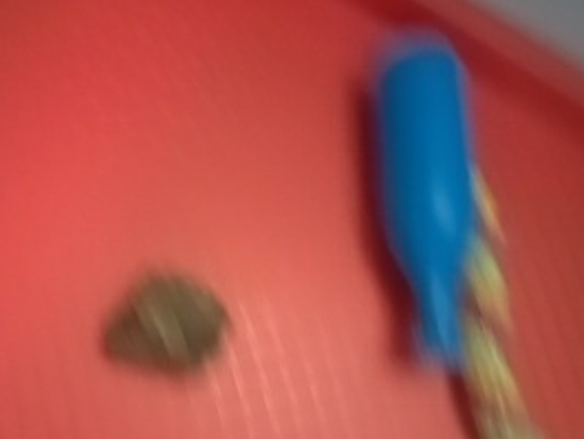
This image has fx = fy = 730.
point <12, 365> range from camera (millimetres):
225
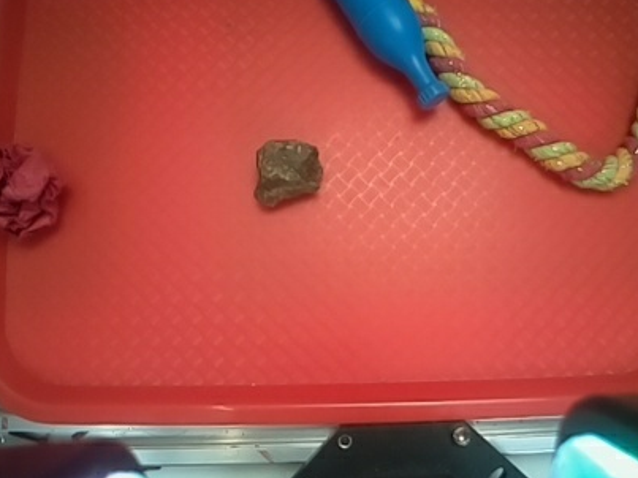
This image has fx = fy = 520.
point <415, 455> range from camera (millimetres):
247
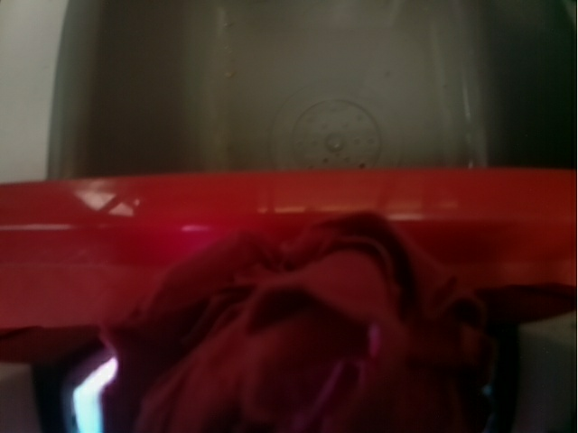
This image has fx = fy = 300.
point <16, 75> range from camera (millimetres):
79
